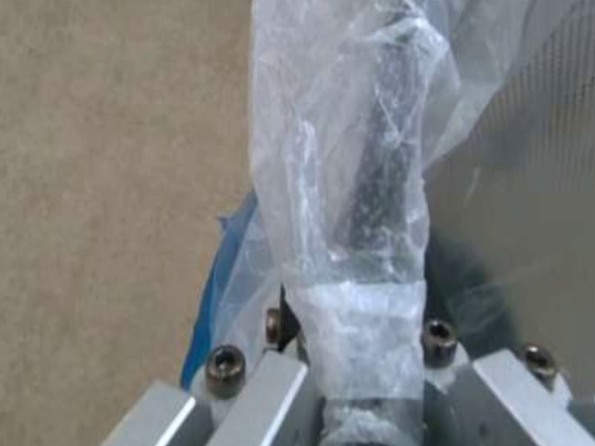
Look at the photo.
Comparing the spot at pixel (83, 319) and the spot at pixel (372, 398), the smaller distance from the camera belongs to the spot at pixel (372, 398).
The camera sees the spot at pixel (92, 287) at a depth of 46 centimeters.
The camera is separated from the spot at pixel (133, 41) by 59 centimeters.
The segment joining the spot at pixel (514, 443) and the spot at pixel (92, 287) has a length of 45 centimeters.
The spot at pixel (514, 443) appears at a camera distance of 8 centimeters.
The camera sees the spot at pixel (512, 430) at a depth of 8 centimeters.
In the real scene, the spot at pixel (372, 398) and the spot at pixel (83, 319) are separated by 42 centimeters, point to point.
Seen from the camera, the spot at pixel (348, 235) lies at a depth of 10 centimeters.
